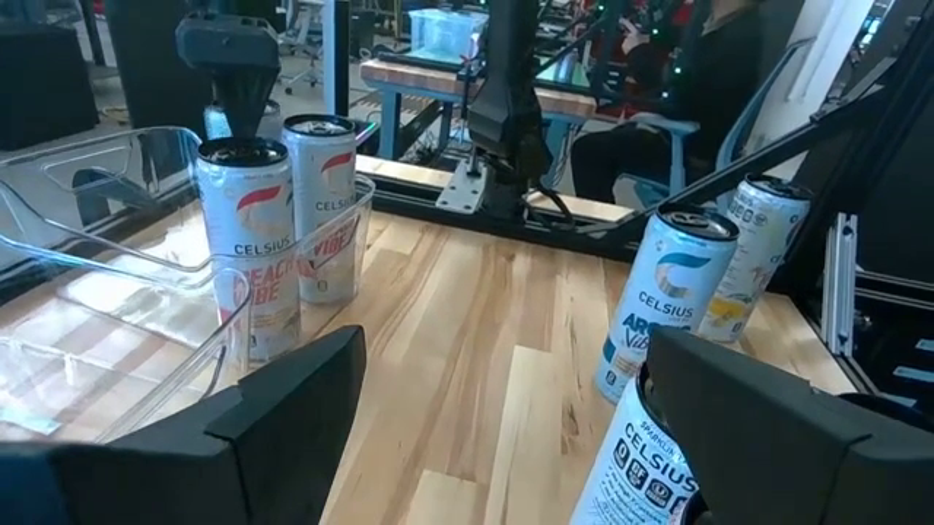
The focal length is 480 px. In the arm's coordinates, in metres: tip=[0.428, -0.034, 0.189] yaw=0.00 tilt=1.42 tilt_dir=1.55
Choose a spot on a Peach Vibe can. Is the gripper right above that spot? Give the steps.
Peach Vibe can: pixel (245, 232)
Where the gripper would land: below the image
Gap right in the image ≈ -0.144 m
Gap up in the image ≈ 0.183 m
Image right, in the arm's axes = (cos(yaw), sin(yaw)) = (cos(0.00), sin(0.00)) = (1.000, 0.000)
Image up, in the arm's axes = (-sin(yaw), cos(yaw)) = (0.000, 1.000)
Move = gap right × image right + gap up × image up = -0.144 × (1.000, 0.000) + 0.183 × (0.000, 1.000) = (-0.144, 0.183) m
New position = tip + move = (0.428, -0.034) + (-0.144, 0.183) = (0.284, 0.149) m
Length of the move = √((-0.144)² + 0.183²) = 0.233 m
Lined up (within 0.02 m)? 0.233 ≥ 0.02, so no
